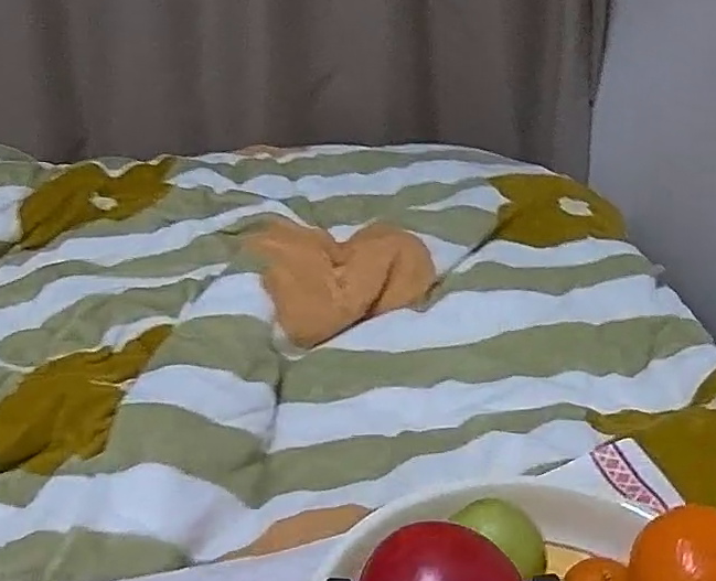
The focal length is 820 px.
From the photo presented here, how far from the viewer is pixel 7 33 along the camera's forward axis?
121.8cm

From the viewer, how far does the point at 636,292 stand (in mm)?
923

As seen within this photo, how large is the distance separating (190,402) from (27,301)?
1.087 ft

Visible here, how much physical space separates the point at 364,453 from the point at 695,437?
289 millimetres

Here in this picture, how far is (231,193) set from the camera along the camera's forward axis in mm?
1131

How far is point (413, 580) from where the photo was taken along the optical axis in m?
0.137

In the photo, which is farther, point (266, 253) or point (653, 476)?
point (266, 253)

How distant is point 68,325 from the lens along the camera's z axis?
868 mm

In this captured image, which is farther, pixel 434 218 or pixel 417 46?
pixel 417 46

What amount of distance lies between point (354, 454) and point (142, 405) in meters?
0.193

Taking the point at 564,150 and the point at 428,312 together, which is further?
the point at 564,150

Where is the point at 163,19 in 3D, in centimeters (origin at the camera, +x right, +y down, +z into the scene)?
(-32.6, -45.5, 129.9)

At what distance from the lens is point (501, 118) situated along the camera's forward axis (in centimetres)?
152.0

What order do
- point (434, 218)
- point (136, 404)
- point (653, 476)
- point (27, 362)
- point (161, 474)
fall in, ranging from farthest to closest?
point (434, 218) > point (27, 362) > point (136, 404) > point (161, 474) > point (653, 476)

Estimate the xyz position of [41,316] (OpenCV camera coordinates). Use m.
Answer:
(-0.358, 0.021, 0.887)

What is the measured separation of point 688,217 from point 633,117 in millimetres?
212

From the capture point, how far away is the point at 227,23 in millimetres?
1322

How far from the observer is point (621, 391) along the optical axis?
0.787 metres

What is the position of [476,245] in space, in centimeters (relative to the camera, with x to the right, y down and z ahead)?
(14.6, -5.7, 102.7)

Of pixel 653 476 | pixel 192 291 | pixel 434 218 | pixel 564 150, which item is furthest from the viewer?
pixel 564 150

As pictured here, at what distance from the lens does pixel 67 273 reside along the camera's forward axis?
3.156ft

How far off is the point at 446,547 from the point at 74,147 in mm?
1389

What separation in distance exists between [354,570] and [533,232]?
777mm
